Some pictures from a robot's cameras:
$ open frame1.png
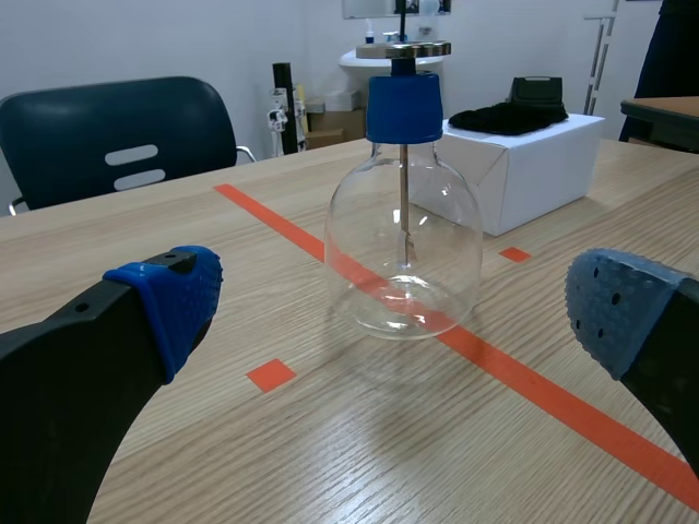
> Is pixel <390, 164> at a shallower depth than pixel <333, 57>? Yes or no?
Yes
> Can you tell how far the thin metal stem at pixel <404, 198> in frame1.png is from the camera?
21.1 cm
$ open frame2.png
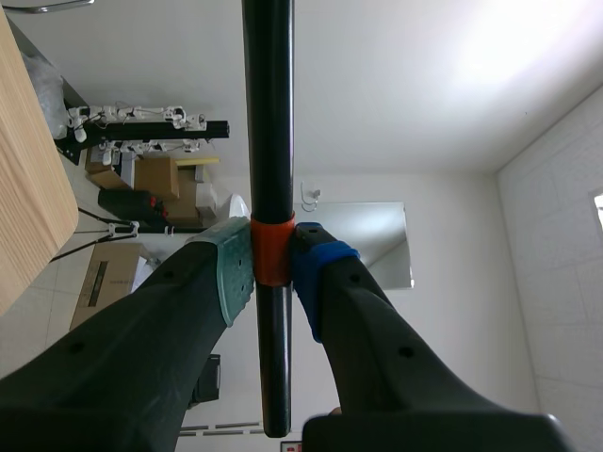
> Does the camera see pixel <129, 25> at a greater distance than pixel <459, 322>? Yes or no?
No
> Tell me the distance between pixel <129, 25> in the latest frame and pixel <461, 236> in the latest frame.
234.6 cm
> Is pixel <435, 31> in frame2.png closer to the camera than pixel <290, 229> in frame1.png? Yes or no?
No
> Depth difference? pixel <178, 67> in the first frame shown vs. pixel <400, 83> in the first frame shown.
171.4 cm
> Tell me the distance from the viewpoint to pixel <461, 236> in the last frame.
265.1 cm
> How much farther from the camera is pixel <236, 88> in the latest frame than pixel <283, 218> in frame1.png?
129.0 cm
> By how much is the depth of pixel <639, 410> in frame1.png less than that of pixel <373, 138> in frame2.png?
204.0 cm
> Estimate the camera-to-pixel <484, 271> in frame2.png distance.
259.1 cm
